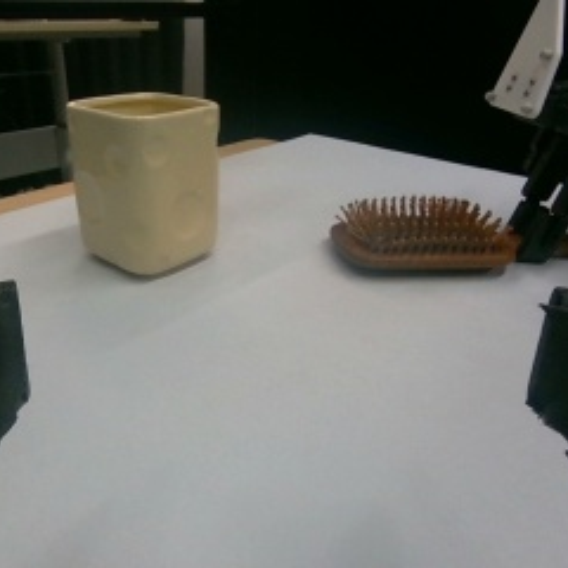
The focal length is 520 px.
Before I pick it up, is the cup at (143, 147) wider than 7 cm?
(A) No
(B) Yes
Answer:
(B) Yes
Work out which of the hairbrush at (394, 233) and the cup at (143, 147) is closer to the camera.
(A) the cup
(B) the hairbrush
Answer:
(A) the cup
